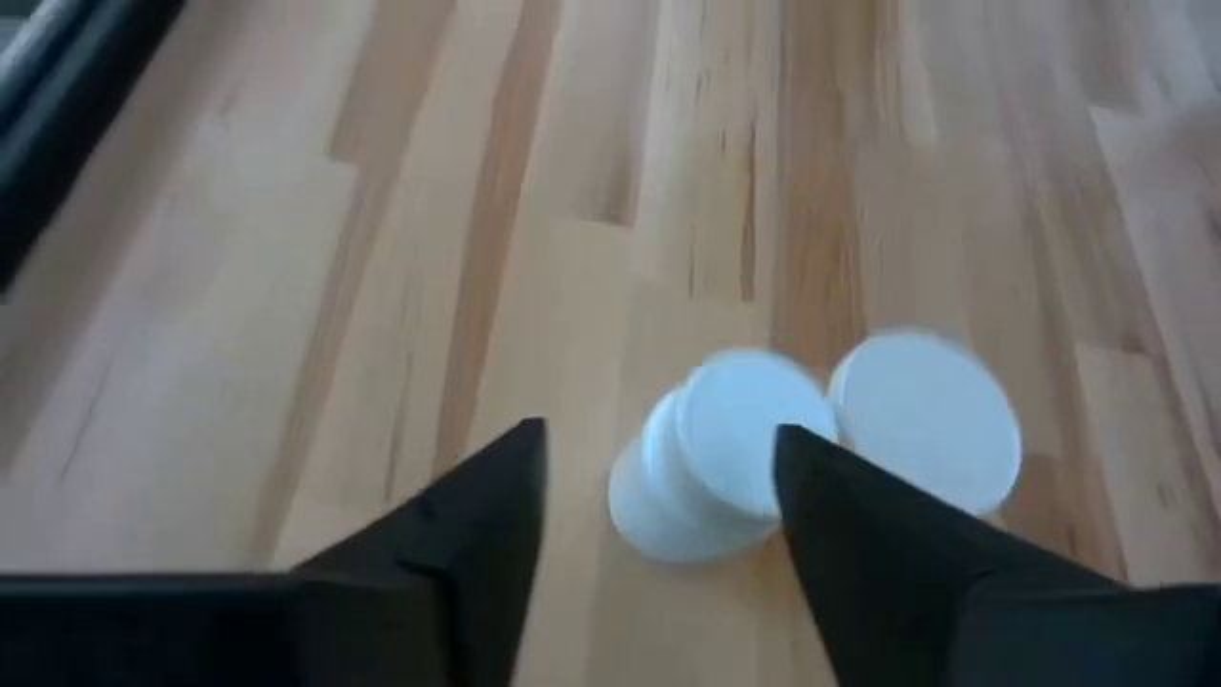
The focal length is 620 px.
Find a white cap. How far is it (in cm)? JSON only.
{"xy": [918, 394], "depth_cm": 14.3}
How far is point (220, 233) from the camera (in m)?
0.201
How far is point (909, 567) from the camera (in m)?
0.068
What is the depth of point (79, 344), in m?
0.178
